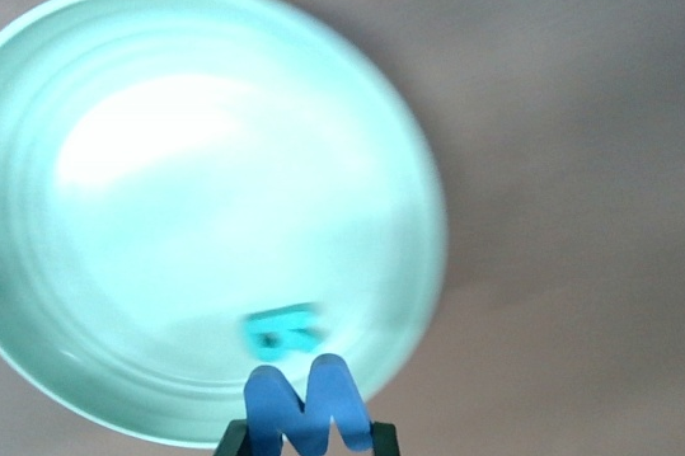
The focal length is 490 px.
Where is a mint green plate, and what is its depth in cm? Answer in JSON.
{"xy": [173, 159], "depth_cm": 20.7}
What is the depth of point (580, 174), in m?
0.22
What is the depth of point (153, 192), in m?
0.21
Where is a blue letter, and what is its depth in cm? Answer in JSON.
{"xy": [277, 412], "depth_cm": 14.4}
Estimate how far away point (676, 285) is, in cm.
24.5
